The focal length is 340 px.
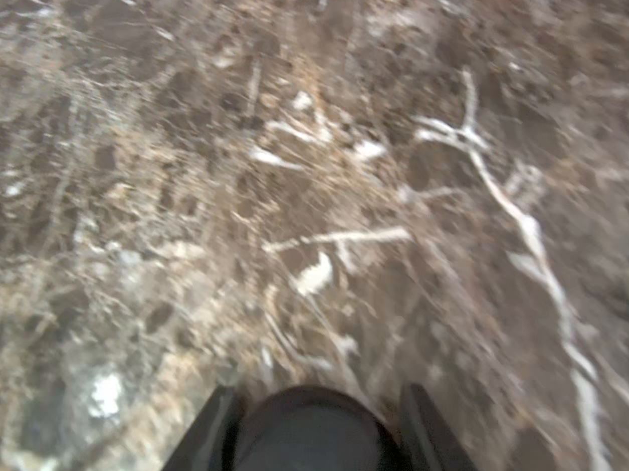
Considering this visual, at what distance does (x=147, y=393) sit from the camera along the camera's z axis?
0.103 m

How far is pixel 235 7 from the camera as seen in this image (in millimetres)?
186

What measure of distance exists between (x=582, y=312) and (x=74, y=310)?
174mm

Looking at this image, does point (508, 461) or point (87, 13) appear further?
point (87, 13)

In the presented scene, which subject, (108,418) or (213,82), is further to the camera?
(213,82)

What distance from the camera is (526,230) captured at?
0.443 ft

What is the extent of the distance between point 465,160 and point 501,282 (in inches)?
2.07

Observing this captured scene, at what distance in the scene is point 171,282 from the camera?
117mm

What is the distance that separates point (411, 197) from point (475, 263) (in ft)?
0.110

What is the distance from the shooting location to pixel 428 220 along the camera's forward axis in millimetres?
134

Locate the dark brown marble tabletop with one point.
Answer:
(300, 149)

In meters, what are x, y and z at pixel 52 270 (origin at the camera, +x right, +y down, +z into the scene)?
(-0.091, 0.011, 0.116)

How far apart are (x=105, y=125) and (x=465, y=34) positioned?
0.193m

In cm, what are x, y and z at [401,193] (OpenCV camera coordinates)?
(3.5, -1.6, 13.9)

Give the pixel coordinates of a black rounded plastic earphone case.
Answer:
[315,450]

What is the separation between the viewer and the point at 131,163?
5.39 inches

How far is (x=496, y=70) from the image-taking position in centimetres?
17.5

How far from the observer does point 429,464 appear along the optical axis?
7.4 cm

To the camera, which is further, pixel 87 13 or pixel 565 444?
pixel 87 13
